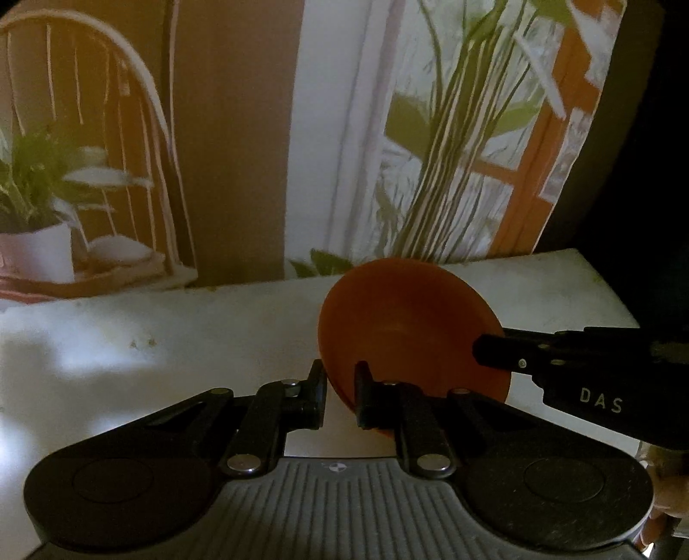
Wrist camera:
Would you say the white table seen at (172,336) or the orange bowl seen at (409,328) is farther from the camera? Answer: The white table.
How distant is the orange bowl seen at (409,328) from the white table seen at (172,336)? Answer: 18.3 cm.
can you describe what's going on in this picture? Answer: a black gripper reaches in from the bottom toward an orange bowl on a whitish surface, and another black device marked das comes in from the right, touching or nearly touching the bowl. behind them is a backdrop showing plants and a wicker-style chair. the lighting is dim, with the right side nearly black.
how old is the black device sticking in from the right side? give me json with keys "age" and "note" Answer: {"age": null, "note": "can't tell its age from a photo"}
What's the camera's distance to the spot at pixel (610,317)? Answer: 31.3 cm.
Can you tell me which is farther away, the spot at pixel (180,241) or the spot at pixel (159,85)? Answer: The spot at pixel (180,241).
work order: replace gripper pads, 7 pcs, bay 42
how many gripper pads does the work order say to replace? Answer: 7 pcs
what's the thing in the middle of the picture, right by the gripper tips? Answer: an orange bowl
